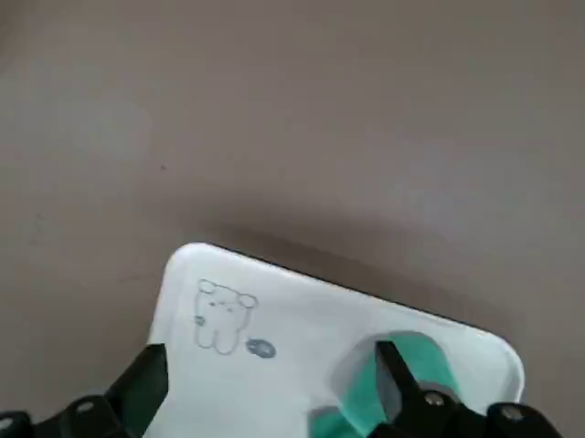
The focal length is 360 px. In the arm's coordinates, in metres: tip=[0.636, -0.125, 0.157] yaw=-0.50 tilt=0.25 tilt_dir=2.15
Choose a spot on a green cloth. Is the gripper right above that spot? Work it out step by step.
Green cloth: at (360, 412)
Where the gripper would land: (323, 284)
Offset right in the picture ≈ 0.032 m
Offset up in the picture ≈ -0.091 m
Picture right, in the arm's axes = (cos(yaw), sin(yaw)) = (cos(-0.50), sin(-0.50)) = (0.878, -0.479)
Picture up, in the arm's axes = (-sin(yaw), cos(yaw)) = (0.479, 0.878)
Move = offset right · picture right + offset up · picture up = 0.032 · (0.878, -0.479) + (-0.091) · (0.479, 0.878) = (-0.015, -0.095) m
Goal = tip + move = (0.636, -0.125) + (-0.015, -0.095) = (0.621, -0.220) m
Length of the move = √((-0.015)² + (-0.095)²) = 0.096 m
Lined up (within 0.02 m)? 0.096 ≥ 0.02, so no
